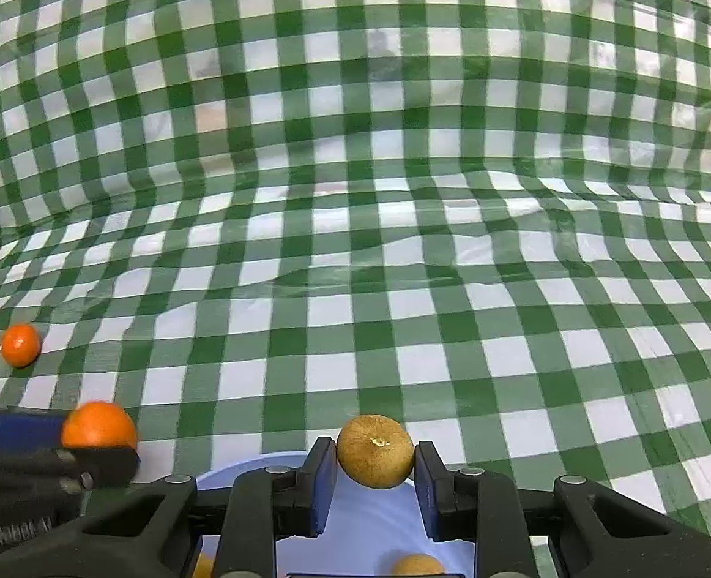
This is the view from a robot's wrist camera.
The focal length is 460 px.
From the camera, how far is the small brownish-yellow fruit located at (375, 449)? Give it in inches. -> 5.2in from the camera.
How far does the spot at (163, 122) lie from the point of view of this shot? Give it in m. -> Maybe 0.449m.
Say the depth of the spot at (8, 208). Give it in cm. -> Maybe 46.1cm.
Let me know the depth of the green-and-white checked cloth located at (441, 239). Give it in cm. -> It's 39.9cm away.
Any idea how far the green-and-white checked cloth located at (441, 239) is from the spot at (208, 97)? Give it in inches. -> My estimate is 11.3in.
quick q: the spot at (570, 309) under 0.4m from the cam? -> yes
